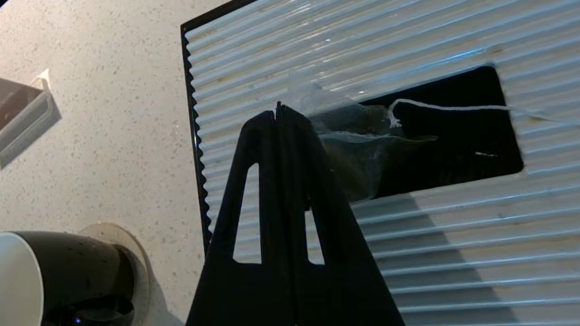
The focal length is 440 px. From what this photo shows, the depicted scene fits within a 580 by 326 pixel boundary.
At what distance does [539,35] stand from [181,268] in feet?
0.951

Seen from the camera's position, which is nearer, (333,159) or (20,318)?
(333,159)

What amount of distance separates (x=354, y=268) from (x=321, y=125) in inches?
2.68

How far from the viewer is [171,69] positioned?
0.365 m

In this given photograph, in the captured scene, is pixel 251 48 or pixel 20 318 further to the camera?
pixel 20 318

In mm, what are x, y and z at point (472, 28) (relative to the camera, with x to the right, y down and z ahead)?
(50, -38, 128)

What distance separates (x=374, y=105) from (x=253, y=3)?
0.059 m

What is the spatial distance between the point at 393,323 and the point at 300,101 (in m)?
0.087

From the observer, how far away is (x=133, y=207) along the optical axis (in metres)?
0.370

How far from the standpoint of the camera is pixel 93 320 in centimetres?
28.4

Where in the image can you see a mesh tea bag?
(348,139)

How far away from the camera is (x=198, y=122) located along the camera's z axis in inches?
6.37

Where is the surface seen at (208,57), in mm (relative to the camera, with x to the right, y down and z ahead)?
(-31, -40, 165)

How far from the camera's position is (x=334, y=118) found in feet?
0.462

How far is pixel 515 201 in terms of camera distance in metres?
0.119

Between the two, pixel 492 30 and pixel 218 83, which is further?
pixel 218 83

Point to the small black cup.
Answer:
(32, 296)

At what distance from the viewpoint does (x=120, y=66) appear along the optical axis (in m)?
0.391

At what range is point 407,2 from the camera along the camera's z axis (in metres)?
0.134
